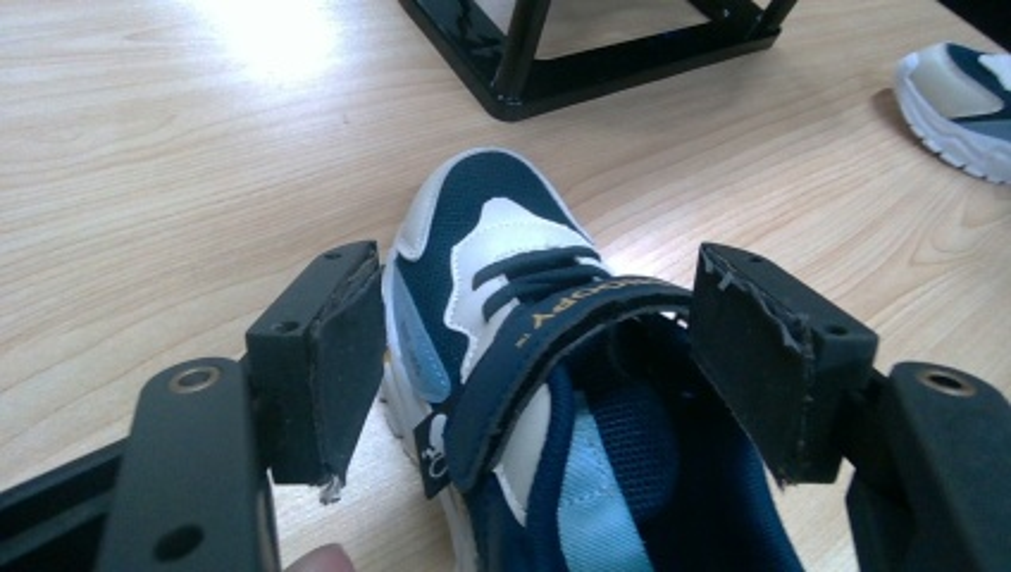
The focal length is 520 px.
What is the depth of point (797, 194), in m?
0.313
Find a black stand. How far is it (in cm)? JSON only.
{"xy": [520, 86], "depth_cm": 27.7}
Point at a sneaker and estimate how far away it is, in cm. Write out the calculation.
Pixel: (952, 79)
Endpoints: (952, 46), (952, 163)
Apparent size = 163 − 46 = 117 px
Actual size ≈ 7.8 cm
Distance from the camera = focal length × actual size ÷ apparent size = 520 × 7.8 ÷ 117 = 34.7 cm
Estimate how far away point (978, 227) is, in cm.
33.8
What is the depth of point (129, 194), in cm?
21.4
